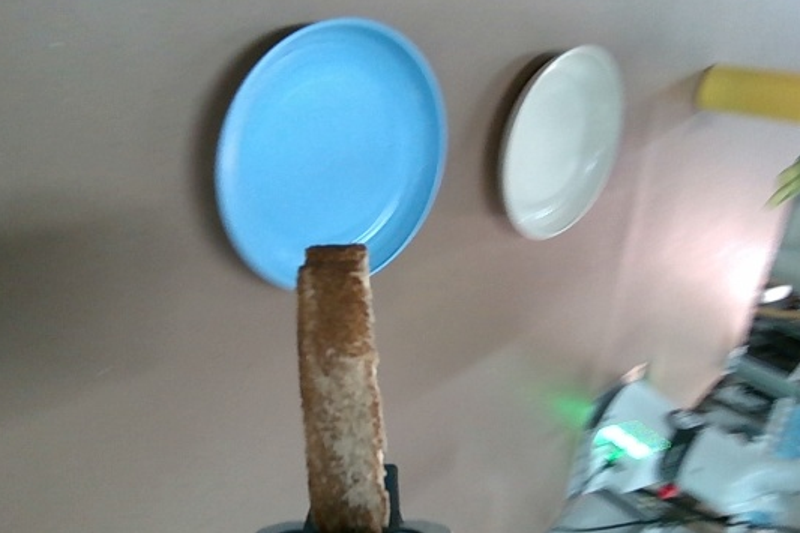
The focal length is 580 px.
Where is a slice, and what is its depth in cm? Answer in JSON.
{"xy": [342, 409], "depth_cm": 12.4}
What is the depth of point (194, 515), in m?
0.480
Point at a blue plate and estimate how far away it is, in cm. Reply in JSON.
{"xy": [329, 149], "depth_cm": 42.8}
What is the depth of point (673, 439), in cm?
95.2
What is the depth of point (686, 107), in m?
0.835
